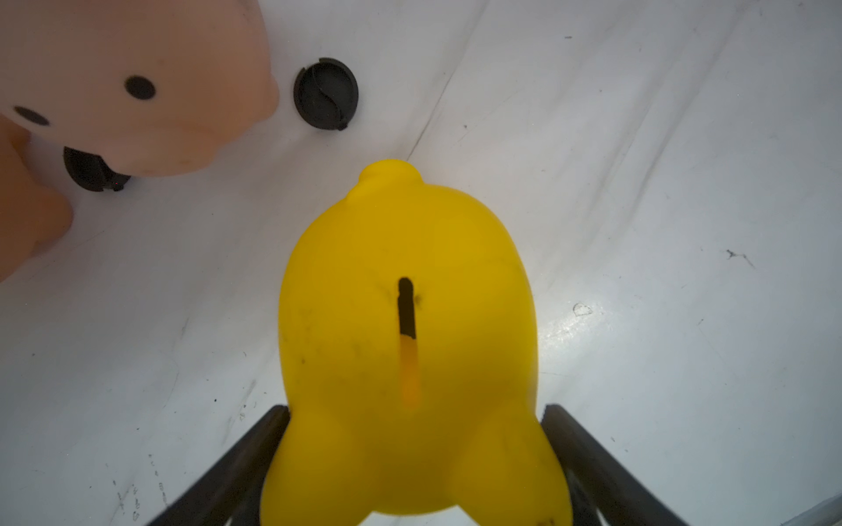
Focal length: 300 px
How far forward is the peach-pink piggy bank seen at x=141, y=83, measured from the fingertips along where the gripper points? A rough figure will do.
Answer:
2 in.
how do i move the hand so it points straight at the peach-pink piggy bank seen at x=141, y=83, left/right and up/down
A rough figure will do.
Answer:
4 in to the left, 4 in up.
